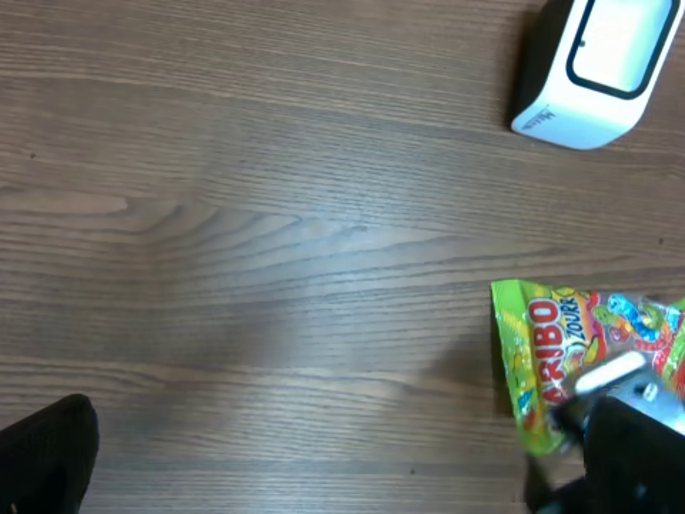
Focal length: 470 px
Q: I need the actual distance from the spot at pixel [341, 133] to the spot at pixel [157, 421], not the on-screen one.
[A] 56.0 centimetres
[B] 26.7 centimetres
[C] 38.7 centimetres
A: [B]
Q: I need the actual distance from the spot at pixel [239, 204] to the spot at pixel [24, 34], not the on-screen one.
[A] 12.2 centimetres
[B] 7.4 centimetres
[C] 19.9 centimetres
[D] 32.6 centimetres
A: [C]
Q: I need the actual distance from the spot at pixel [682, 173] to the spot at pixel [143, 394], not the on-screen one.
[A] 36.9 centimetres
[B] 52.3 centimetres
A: [B]
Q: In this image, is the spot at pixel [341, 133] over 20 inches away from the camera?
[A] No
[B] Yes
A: [A]
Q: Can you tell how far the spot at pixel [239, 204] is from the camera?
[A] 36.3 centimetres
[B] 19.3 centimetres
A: [A]
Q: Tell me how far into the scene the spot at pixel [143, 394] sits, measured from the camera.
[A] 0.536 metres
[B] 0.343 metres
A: [B]
